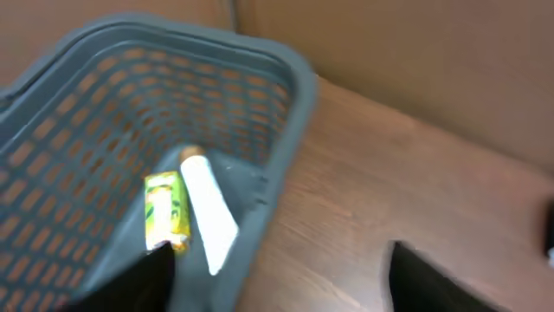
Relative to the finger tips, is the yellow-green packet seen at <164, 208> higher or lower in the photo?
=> Higher
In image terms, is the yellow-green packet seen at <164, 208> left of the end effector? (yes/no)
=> Yes
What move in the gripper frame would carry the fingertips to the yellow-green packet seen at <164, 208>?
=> Left: 7.0 inches, then down: 7.6 inches, then forward: 11.3 inches
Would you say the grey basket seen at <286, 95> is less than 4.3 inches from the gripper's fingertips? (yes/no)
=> No
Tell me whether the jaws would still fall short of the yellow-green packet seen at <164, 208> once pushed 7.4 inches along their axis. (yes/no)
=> Yes
